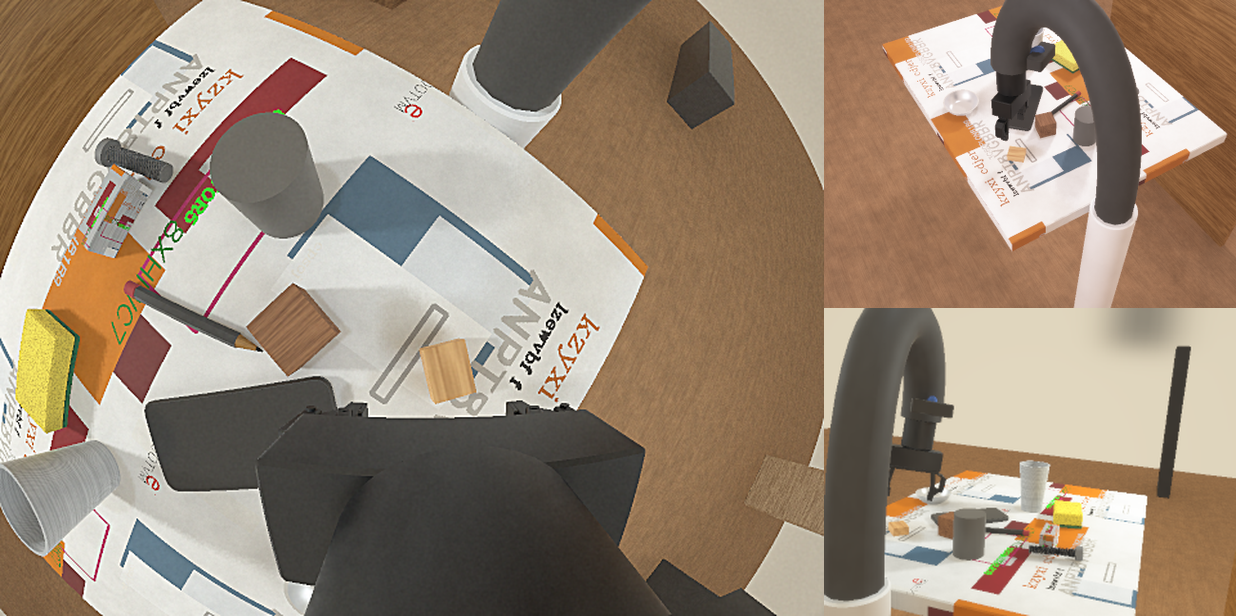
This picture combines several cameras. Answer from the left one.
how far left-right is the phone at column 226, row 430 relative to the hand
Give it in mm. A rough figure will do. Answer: left: 137 millimetres
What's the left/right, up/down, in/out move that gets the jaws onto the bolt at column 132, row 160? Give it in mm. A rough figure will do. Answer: left: 228 millimetres, up: 166 millimetres and forward: 20 millimetres
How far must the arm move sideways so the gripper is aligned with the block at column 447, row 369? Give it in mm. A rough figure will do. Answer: right: 9 millimetres
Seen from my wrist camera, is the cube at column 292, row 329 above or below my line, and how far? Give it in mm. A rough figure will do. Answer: up: 41 millimetres
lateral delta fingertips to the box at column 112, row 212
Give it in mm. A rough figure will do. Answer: left: 227 millimetres
